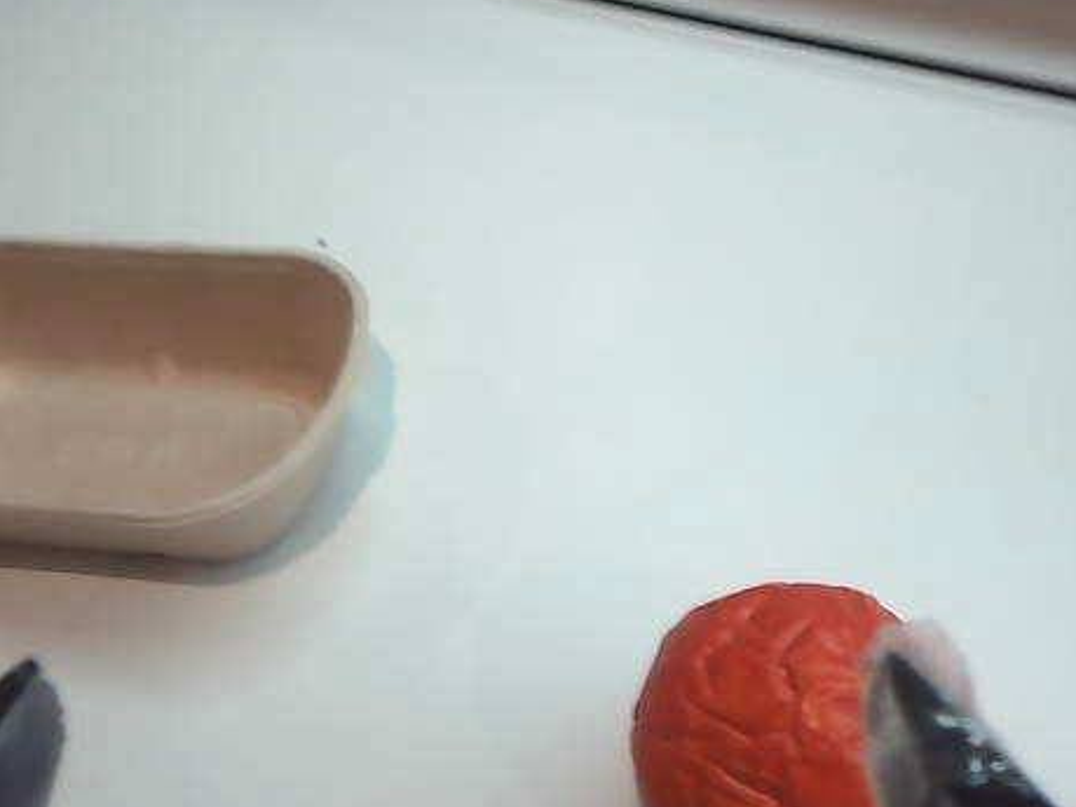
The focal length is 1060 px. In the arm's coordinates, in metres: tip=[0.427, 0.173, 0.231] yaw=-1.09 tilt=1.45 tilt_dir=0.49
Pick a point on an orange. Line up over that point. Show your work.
Orange: at (770, 709)
Going straight down, the gripper lands: below the image
Error right in the image ≈ 0.038 m
Error up in the image ≈ 0.064 m
Image right, in the arm's axes = (cos(yaw), sin(yaw)) = (cos(-1.09), sin(-1.09)) = (0.462, -0.887)
Image up, in the arm's axes = (-sin(yaw), cos(yaw)) = (0.887, 0.462)
Move = error right * image right + error up * image up = 0.038 * (0.462, -0.887) + 0.064 * (0.887, 0.462) = (0.074, -0.004) m
Goal = tip + move = (0.427, 0.173) + (0.074, -0.004) = (0.501, 0.169) m
Distance to move = sqrt(0.074^2 + (-0.004)^2) = 0.074 m
Already lined up (within 0.02 m)? 0.074 >= 0.02, so no
